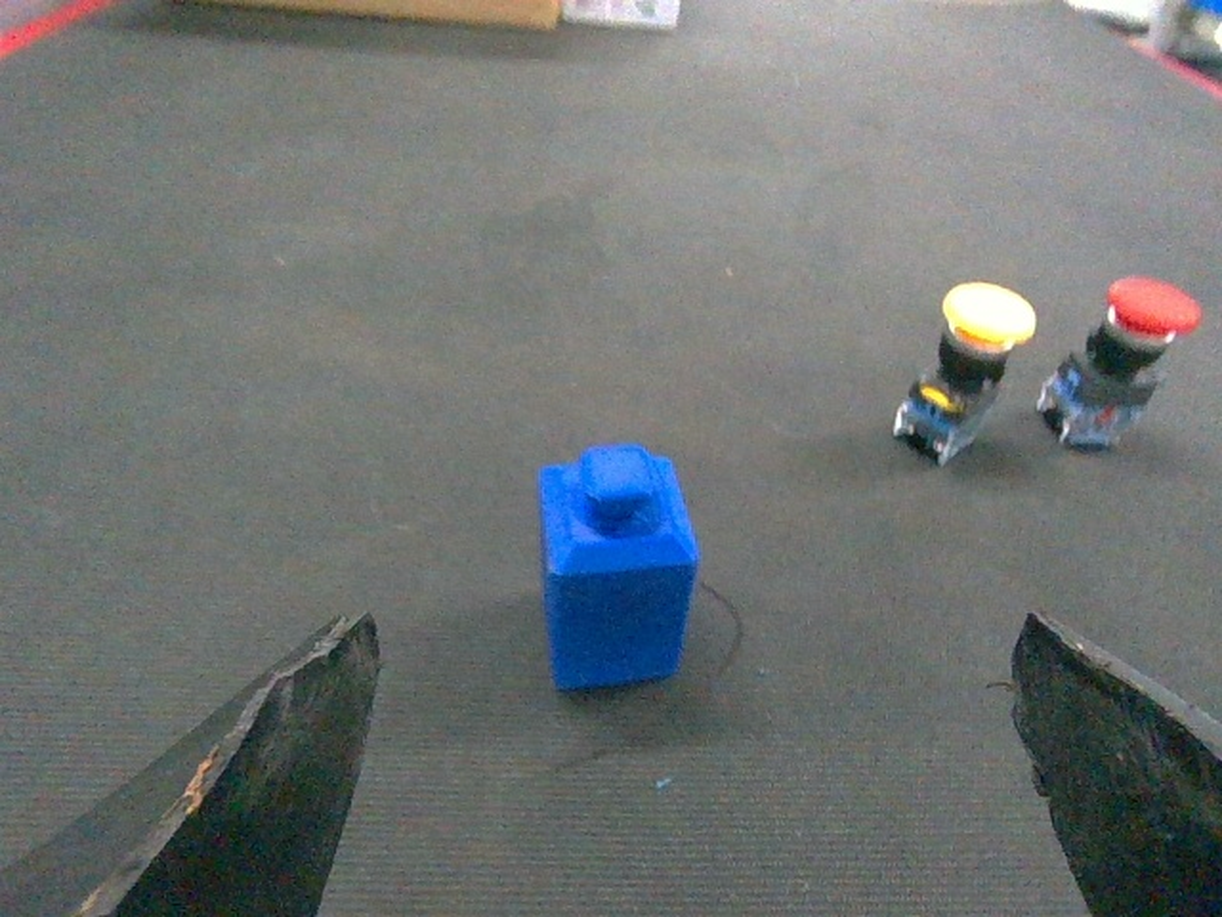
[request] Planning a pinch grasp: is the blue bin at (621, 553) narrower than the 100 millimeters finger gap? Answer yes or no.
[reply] Yes.
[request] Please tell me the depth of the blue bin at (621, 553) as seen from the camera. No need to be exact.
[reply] 231 millimeters.
